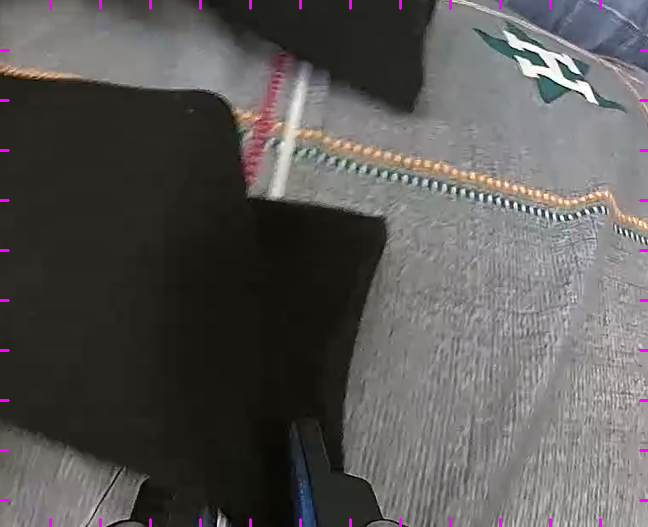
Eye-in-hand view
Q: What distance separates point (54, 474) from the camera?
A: Estimated at 114 millimetres.
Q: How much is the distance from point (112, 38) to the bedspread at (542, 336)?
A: Looks like 222 millimetres.
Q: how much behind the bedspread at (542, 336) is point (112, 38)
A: 32 millimetres more distance.
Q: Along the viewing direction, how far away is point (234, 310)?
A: 142 millimetres, roughly.
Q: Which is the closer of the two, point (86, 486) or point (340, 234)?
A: Point (86, 486) is closer to the camera.
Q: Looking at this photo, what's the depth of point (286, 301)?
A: 158 millimetres.
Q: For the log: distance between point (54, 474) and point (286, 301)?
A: 84 millimetres
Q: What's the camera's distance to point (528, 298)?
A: About 186 millimetres.
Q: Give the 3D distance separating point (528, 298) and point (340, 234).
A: Looks like 76 millimetres.
